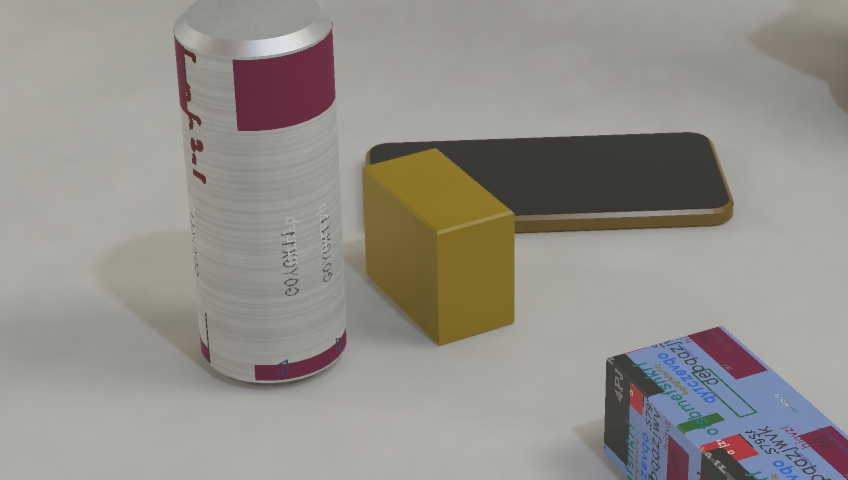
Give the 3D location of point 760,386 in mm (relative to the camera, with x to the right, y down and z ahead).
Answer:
(107, 47, 660)

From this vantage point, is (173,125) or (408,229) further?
(173,125)

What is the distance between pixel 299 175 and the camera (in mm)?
695

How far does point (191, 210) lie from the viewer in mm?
715

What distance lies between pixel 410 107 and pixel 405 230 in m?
0.183

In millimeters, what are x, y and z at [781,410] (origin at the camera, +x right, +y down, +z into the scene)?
(112, 53, 648)

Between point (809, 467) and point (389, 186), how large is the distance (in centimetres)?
21.0

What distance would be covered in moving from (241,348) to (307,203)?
61 millimetres

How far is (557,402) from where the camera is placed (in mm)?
724

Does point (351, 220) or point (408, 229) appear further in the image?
point (351, 220)

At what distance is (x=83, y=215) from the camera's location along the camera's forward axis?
84.9cm

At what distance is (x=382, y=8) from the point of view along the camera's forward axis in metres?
1.029

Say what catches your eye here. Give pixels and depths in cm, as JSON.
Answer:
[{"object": "can", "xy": [263, 186], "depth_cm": 69.2}, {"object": "phone", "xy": [592, 179], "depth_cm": 85.0}]

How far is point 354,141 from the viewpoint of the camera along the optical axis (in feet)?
2.961

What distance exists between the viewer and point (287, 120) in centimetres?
68.3

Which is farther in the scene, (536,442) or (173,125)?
(173,125)

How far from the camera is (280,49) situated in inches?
26.42

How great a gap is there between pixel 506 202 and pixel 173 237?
134 mm
